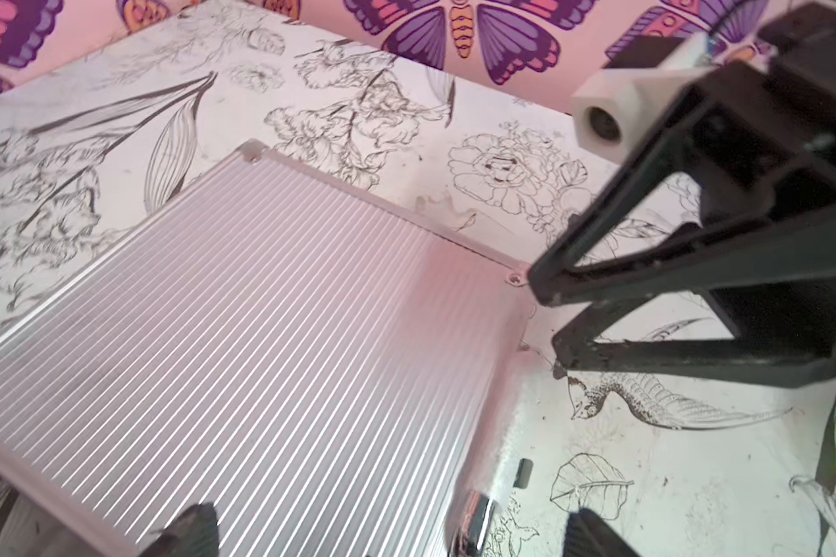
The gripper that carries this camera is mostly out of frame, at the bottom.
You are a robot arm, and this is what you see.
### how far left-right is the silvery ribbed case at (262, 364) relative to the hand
5.7cm left

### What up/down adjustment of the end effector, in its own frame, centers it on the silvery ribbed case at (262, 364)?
3.0cm down

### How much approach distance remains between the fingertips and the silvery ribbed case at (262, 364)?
9.6cm

